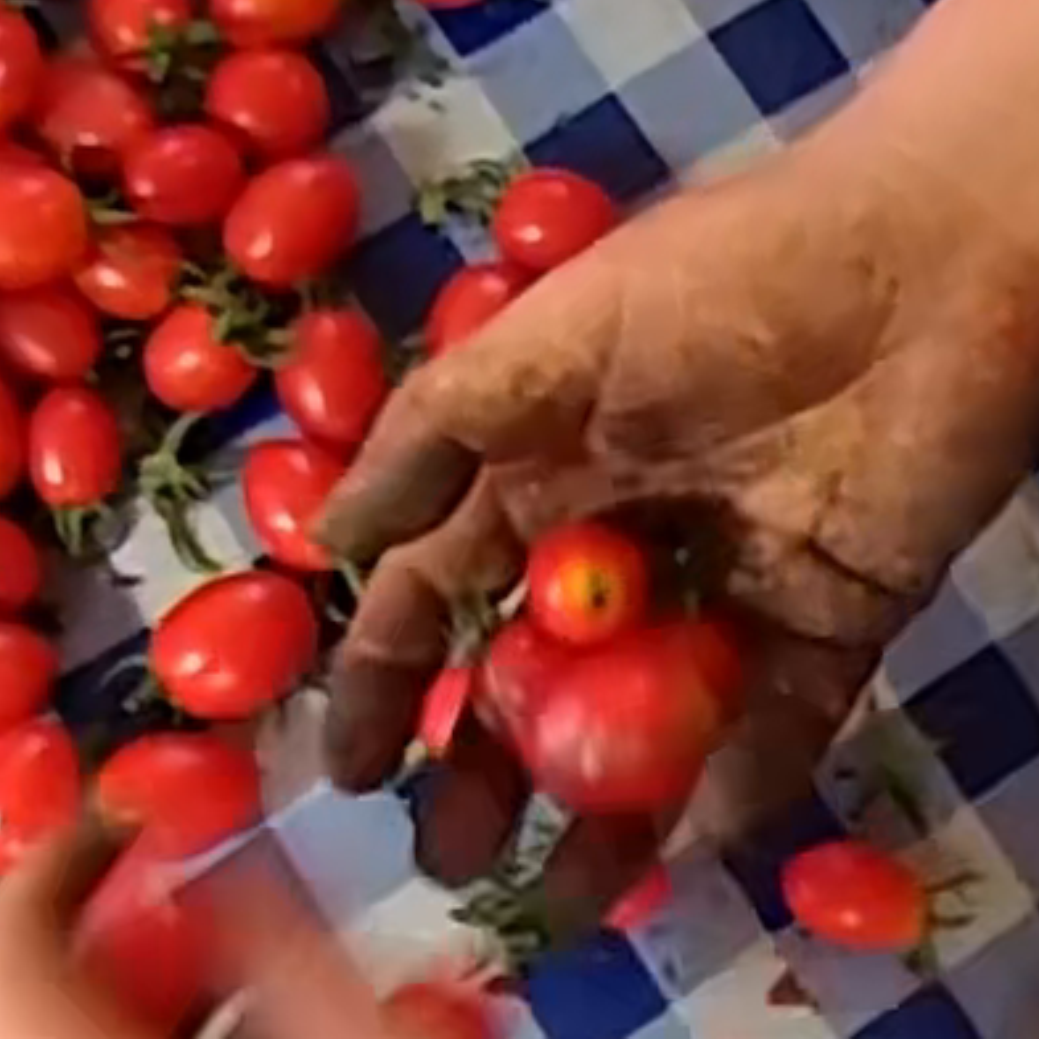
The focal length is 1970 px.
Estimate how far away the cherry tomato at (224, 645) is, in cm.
39.8
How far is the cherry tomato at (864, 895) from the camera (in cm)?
39.1
